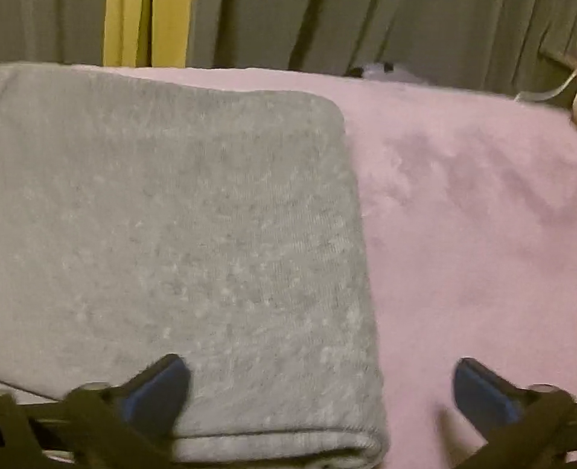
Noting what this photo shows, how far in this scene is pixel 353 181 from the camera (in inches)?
10.29

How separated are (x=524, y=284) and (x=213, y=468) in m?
0.20

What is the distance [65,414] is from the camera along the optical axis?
76mm

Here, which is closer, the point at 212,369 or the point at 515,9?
the point at 212,369

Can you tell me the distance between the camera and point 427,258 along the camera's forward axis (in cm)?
24.4

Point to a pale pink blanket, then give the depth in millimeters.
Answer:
(523,240), 268 millimeters

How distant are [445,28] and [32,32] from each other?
1.16 m

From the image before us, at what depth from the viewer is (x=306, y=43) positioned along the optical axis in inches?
45.88

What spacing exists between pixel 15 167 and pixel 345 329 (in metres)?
0.21

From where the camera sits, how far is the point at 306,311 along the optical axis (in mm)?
179

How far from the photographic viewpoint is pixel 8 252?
0.603 feet

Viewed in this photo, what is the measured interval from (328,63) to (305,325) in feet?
3.81

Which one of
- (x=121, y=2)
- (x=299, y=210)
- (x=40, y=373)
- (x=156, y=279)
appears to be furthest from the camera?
(x=121, y=2)

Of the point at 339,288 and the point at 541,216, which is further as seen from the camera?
the point at 541,216

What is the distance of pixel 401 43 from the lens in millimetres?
1183

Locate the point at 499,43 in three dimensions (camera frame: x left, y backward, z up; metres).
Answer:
(-0.624, -1.159, 0.588)

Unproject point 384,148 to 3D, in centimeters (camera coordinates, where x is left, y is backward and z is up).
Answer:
(-7.4, -33.8, 6.8)

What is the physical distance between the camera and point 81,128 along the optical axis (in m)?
0.27
